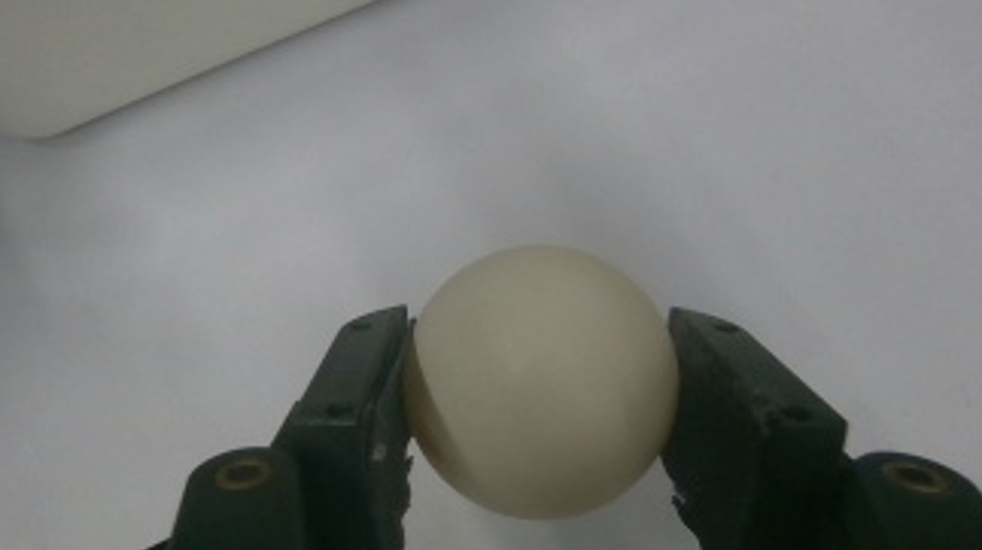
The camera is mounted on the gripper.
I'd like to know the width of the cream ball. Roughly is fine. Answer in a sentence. The cream ball is roughly 3 centimeters across.
